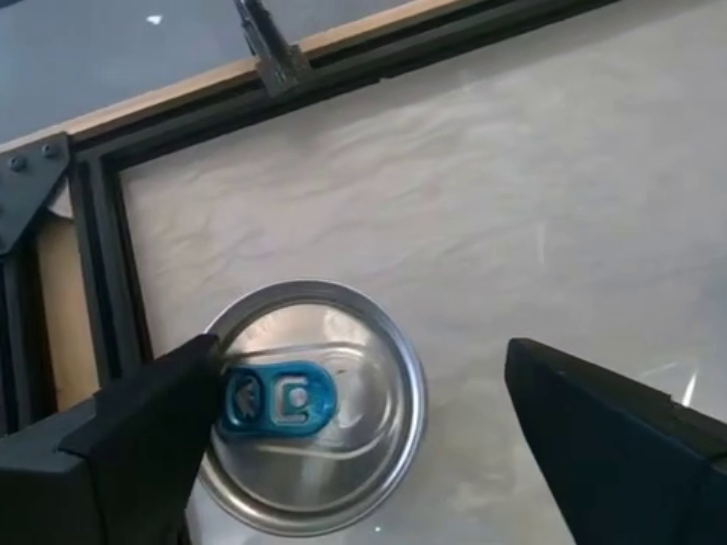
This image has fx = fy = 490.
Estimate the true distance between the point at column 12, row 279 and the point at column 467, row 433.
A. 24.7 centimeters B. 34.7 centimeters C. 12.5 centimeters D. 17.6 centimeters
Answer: A
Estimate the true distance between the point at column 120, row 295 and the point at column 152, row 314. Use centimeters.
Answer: 1.9 centimeters
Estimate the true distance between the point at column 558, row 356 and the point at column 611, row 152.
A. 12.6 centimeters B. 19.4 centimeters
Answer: B
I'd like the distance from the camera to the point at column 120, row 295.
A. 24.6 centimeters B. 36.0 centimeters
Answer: A
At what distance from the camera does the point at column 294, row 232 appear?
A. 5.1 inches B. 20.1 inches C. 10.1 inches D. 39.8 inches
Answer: C
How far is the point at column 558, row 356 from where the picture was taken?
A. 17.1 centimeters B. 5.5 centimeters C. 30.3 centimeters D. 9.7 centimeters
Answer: D
